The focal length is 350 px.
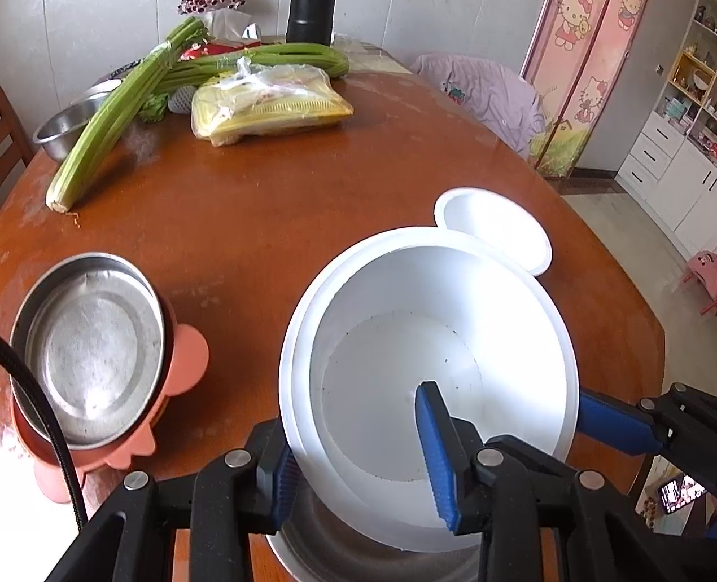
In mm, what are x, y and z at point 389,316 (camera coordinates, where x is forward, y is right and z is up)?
(146, 13, -11)

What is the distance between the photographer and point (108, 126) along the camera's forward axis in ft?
1.033

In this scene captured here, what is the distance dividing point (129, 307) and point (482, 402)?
229 millimetres

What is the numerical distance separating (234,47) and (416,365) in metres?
0.683

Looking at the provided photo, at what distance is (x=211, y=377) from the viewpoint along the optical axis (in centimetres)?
21.6

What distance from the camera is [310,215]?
0.327 m

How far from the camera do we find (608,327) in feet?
0.942

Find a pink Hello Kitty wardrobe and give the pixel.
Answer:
(590, 38)

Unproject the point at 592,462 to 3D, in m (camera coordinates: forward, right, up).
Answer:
(0.203, 0.185, -0.134)

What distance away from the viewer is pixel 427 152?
44.2 cm

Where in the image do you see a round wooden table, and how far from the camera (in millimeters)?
[269,224], 314 millimeters

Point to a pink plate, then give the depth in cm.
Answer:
(184, 365), 18.3 cm

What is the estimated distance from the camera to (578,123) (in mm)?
1655

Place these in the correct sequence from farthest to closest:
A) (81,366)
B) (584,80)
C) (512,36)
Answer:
1. (584,80)
2. (512,36)
3. (81,366)

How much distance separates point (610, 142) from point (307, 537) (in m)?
2.905

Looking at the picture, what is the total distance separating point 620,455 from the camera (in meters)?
0.207

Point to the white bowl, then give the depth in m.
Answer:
(380, 379), 0.140 m

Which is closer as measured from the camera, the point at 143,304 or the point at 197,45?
the point at 143,304

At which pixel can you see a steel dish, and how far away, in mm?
(88, 354), 185 mm

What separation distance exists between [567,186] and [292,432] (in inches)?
101.79

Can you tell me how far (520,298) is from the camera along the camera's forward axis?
12.4cm

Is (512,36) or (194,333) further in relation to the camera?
(512,36)
